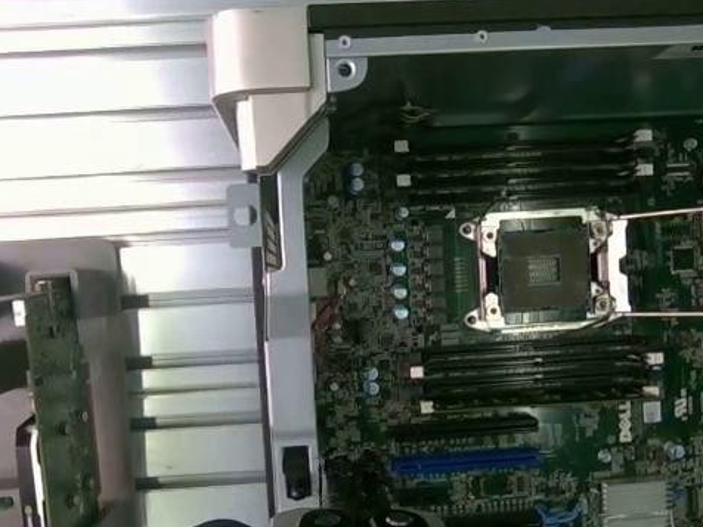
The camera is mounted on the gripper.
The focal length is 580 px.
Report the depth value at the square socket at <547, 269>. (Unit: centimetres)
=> Depth: 36.6 cm.
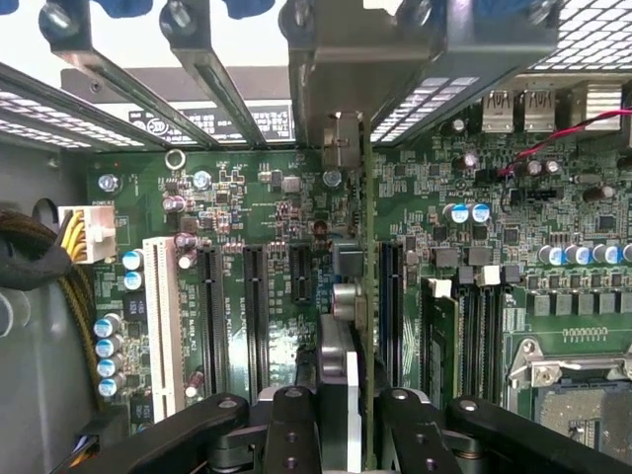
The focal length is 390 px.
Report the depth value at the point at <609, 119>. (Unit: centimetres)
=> Depth: 14.9 cm.
